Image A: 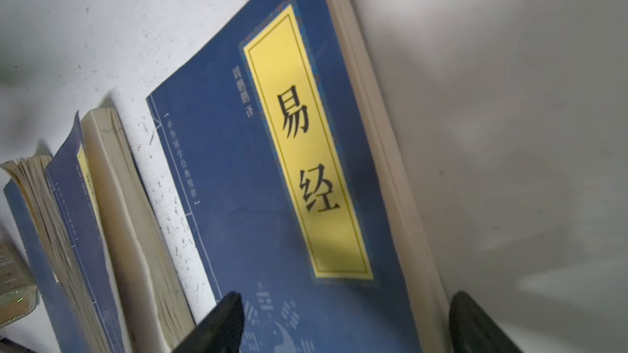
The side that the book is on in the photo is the left.
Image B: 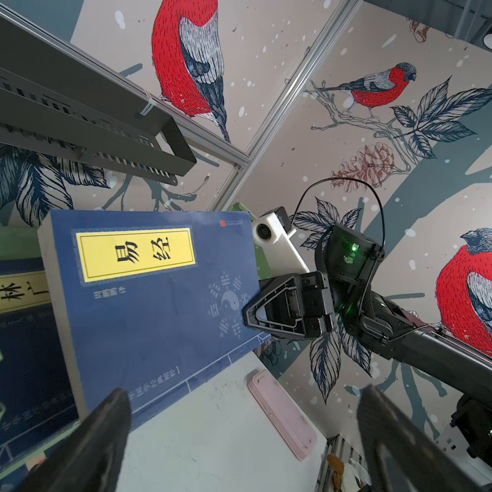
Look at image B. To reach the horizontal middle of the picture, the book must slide right.
